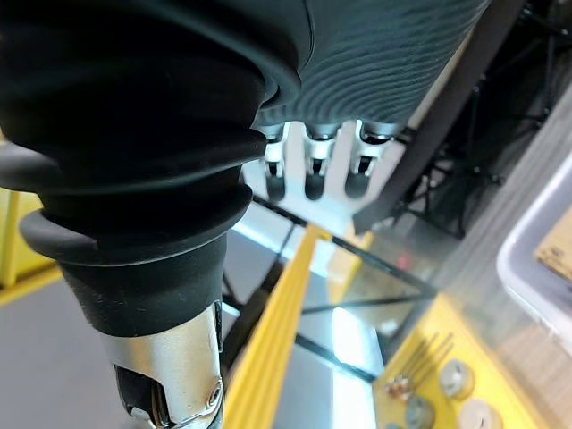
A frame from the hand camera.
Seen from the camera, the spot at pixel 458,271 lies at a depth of 109.7 cm.
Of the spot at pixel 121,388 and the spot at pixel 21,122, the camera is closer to the spot at pixel 21,122.
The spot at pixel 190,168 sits 5.2 cm from the camera.
